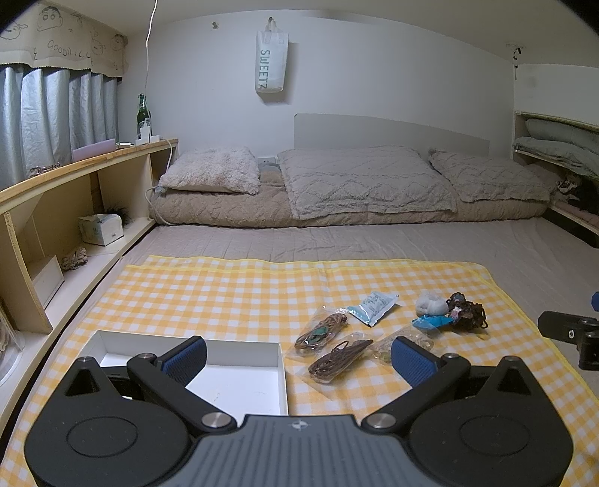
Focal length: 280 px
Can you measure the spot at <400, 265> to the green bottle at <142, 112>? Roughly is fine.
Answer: 121 cm
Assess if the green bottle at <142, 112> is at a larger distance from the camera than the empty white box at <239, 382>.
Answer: Yes.
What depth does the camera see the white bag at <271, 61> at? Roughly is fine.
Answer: It's 89 cm away.
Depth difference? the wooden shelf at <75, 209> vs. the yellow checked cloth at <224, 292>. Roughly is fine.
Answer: Around 11 cm, I think.
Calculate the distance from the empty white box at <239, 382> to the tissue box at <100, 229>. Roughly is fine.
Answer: Somewhere around 65 cm.
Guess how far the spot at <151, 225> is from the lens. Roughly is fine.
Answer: I'd estimate 87 cm.
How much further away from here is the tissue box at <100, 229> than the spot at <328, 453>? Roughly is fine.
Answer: Estimated 62 cm.
